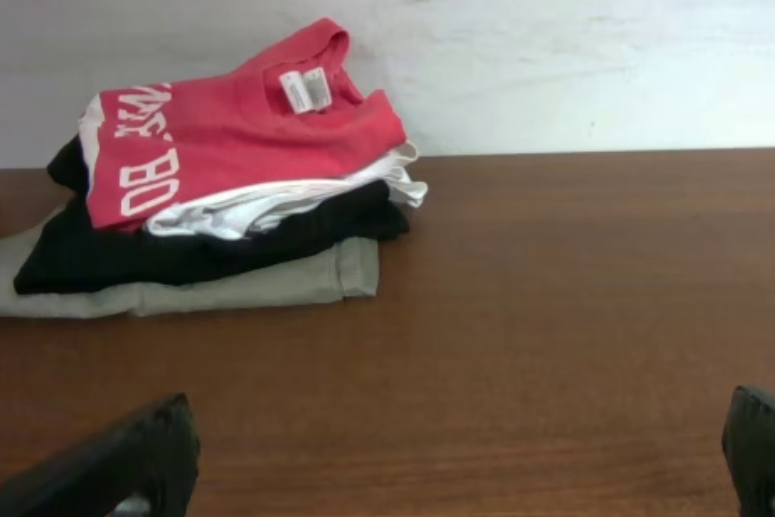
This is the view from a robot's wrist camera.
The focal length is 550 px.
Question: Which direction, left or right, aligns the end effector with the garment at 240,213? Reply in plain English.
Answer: Left, that's it.

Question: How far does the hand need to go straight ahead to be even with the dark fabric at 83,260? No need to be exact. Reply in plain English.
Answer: 25 cm along the approach axis.

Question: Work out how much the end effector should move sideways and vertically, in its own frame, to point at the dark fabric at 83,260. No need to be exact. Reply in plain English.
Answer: Move the gripper 26 cm left and 11 cm down.

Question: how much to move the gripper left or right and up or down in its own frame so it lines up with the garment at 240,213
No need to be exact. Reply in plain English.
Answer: To line the gripper up with the garment at 240,213 in its own frame, it should move 16 cm left and 9 cm down.

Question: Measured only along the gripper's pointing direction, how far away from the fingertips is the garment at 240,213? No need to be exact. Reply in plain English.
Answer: Close to 28 cm.

